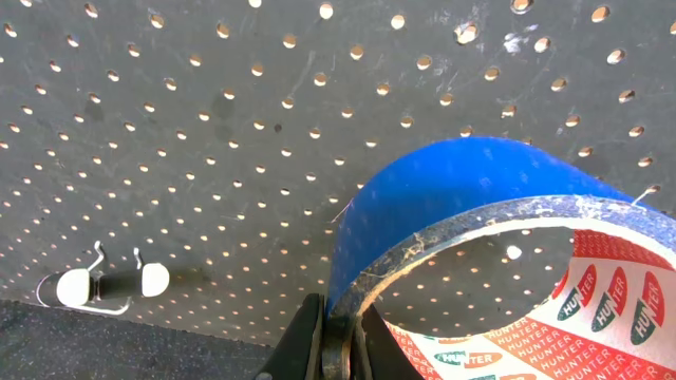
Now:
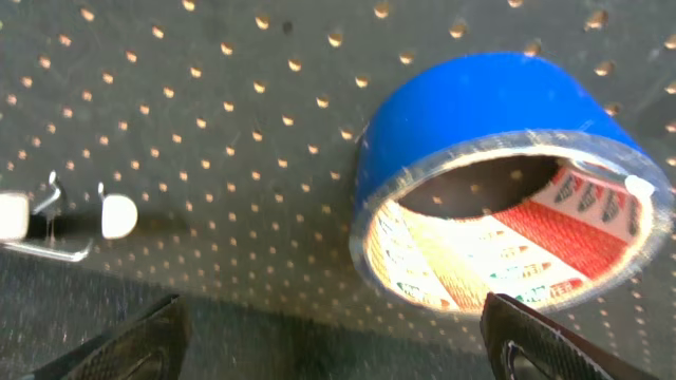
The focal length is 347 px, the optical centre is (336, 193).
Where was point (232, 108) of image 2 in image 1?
[241, 185]
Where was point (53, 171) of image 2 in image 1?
[98, 240]
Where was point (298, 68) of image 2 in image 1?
[289, 154]
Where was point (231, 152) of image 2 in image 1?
[242, 218]
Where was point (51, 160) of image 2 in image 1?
[96, 232]
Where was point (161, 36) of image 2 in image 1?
[184, 138]
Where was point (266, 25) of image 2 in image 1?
[262, 127]
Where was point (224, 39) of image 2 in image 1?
[231, 138]
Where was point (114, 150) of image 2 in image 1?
[147, 221]
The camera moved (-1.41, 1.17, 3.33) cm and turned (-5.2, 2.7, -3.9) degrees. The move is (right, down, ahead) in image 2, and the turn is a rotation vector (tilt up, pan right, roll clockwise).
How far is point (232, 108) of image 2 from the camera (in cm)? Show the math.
Match in image 1: (241, 185)
Lens distortion: small
With the camera's turn undone = (241, 185) rotated by (5.2, -2.7, 3.9) degrees = (224, 146)
Parallax in y = 146 - 108 = 38 px
Pixels from centre = 146 - 193 = -47 px
Depth = (focal length · move down - pixels from centre · move ahead) / parallax = (347 · 1.17 - (-47) · 3.33) / 38 = (405.99 - (-156.51)) / 38 = 562.5 / 38 = 14.8 cm
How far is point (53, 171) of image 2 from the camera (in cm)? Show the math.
Match in image 1: (98, 240)
Lens distortion: small
With the camera's turn undone = (98, 240) rotated by (5.2, -2.7, 3.9) degrees = (73, 192)
Parallax in y = 192 - 171 = 21 px
Pixels from centre = 192 - 193 = -1 px
Depth = (focal length · move down - pixels from centre · move ahead) / parallax = (347 · 1.17 - (-1) · 3.33) / 21 = (405.99 - (-3.33)) / 21 = 409.32 / 21 = 19.5 cm
